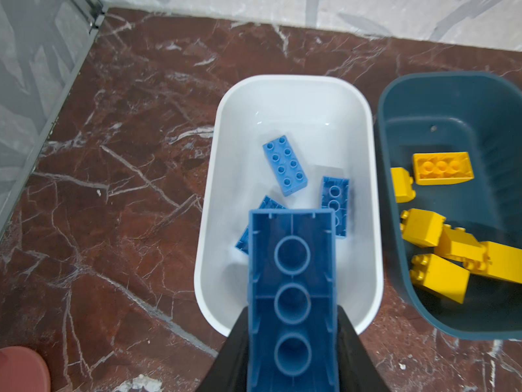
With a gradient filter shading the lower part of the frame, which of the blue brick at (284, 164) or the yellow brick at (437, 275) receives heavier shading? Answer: The yellow brick
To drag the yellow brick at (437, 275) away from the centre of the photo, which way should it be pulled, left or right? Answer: Right
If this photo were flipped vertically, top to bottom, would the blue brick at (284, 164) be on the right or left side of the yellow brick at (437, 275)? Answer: Left
